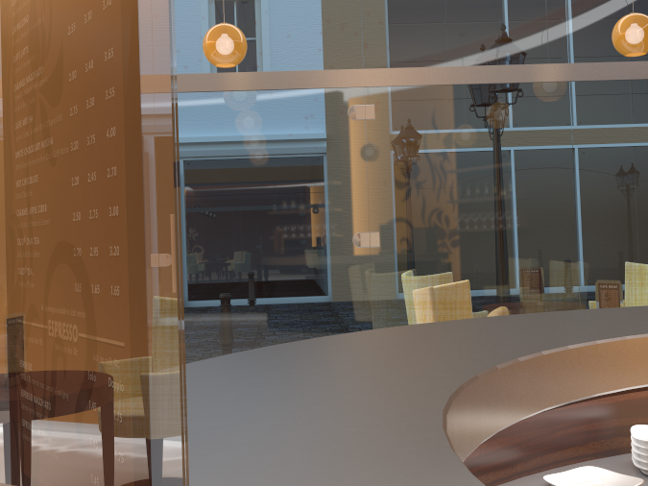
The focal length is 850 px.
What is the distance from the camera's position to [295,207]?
663 centimetres

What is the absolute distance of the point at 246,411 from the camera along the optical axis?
1024 mm

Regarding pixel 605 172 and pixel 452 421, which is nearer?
pixel 452 421

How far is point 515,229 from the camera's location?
264 inches

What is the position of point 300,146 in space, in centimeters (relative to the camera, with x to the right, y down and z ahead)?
(-18, -75, 663)

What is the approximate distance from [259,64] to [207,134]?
2.24 ft

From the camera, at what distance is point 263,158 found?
21.7 ft

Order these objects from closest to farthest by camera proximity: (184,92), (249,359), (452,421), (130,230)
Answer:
1. (130,230)
2. (452,421)
3. (249,359)
4. (184,92)

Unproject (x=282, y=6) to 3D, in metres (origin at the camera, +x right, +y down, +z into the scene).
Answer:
(-0.32, -1.86, 6.62)

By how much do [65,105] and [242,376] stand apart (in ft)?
3.15

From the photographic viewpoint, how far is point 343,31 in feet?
21.8

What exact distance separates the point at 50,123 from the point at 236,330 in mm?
6283

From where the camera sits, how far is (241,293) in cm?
661

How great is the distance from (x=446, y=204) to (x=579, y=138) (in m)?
1.18

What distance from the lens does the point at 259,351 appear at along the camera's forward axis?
159 cm

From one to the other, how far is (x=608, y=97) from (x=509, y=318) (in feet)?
17.1

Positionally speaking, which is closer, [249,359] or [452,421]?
[452,421]

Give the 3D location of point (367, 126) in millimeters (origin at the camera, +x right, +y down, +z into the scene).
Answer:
(339, -916, 6656)

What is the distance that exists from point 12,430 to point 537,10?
6807mm

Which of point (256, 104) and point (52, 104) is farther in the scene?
point (256, 104)

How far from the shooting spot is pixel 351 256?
665cm

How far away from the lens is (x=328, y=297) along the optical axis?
21.8 feet

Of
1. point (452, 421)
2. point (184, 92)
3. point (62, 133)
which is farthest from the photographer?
point (184, 92)
